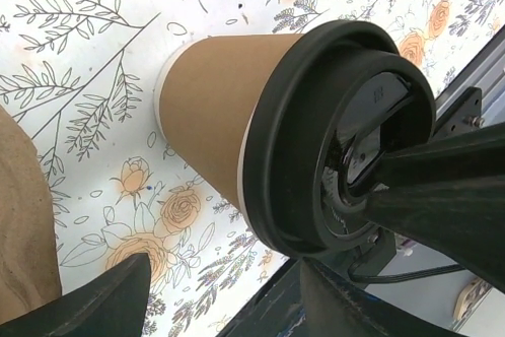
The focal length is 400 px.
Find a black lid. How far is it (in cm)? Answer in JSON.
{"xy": [342, 95], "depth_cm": 11.6}
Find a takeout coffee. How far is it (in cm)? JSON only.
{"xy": [286, 119], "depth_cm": 12.2}
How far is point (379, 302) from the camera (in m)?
0.098
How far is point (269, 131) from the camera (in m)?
0.119
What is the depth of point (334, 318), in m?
0.101
